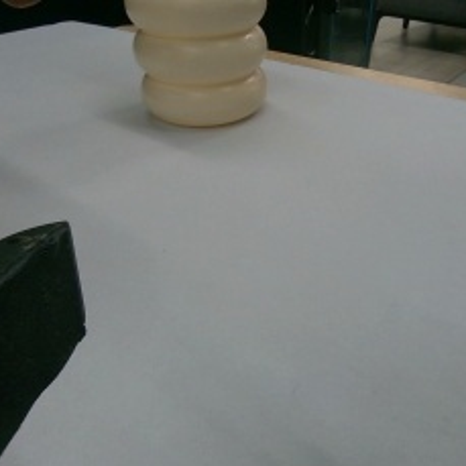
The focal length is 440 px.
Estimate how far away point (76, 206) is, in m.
0.26
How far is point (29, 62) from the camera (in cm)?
49.6
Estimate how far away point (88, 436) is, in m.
0.15
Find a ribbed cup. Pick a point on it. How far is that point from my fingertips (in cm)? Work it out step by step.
Where the fingertips would meet: at (302, 269), depth: about 11.2 cm
Ribbed cup: at (196, 64), depth: about 31.1 cm
Ahead = object depth - fingertip depth = 31.1 - 11.2 = 19.9 cm
Right of the fingertips: about -5.9 cm
Down from the fingertips: about -13.3 cm
Total distance = sqrt(ahead^2 + right^2 + down^2) = sqrt(19.9^2 + (-5.9)^2 + (-13.3)^2) = 24.7 cm
